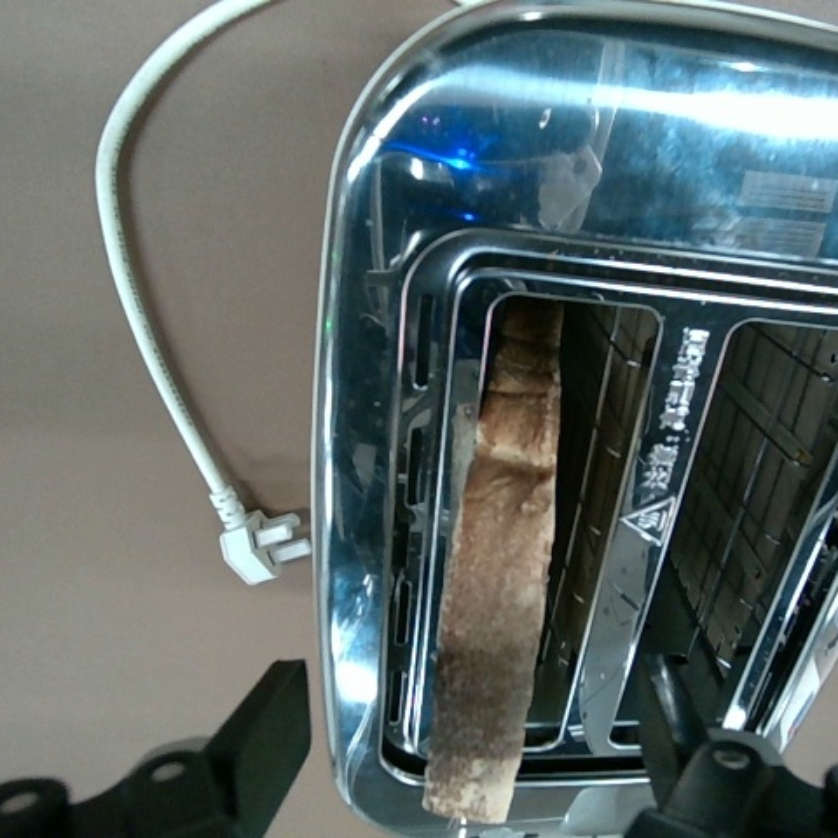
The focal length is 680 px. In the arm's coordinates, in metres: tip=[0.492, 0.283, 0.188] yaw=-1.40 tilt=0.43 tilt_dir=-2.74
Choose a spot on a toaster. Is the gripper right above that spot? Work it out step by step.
Toaster: at (767, 208)
Going straight down, the gripper lands at: (476, 682)
Offset right in the picture ≈ 0.062 m
Offset up in the picture ≈ 0.107 m
Picture right, in the arm's axes = (cos(yaw), sin(yaw)) = (cos(-1.40), sin(-1.40)) = (0.170, -0.985)
Picture up, in the arm's axes = (-sin(yaw), cos(yaw)) = (0.985, 0.170)
Move = offset right × picture right + offset up × picture up = 0.062 × (0.170, -0.985) + 0.107 × (0.985, 0.170) = (0.116, -0.043) m
Target = tip + move = (0.492, 0.283) + (0.116, -0.043) = (0.608, 0.240) m
Length of the move = √(0.116² + (-0.043)²) = 0.124 m
Lined up (within 0.02 m)? 0.124 ≥ 0.02, so no
